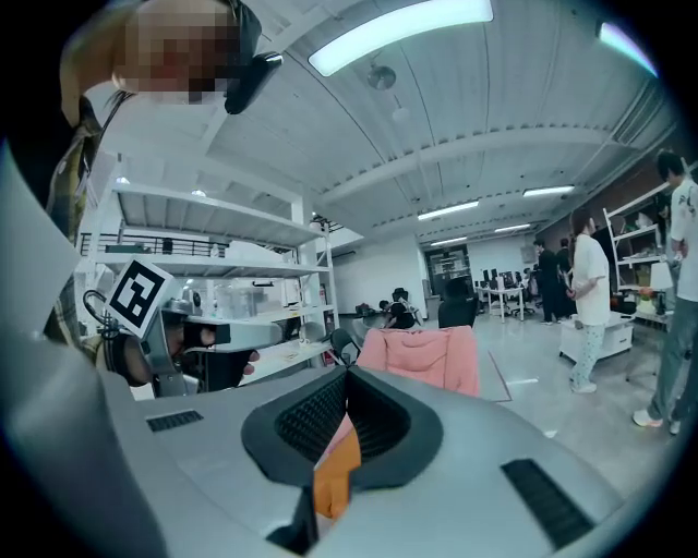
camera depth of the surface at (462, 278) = 103.9 centimeters
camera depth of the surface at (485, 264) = 435.2 centimeters
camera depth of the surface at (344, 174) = 225.5 centimeters
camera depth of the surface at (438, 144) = 161.6 centimeters
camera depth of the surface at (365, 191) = 273.0 centimeters
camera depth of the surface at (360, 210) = 343.5 centimeters
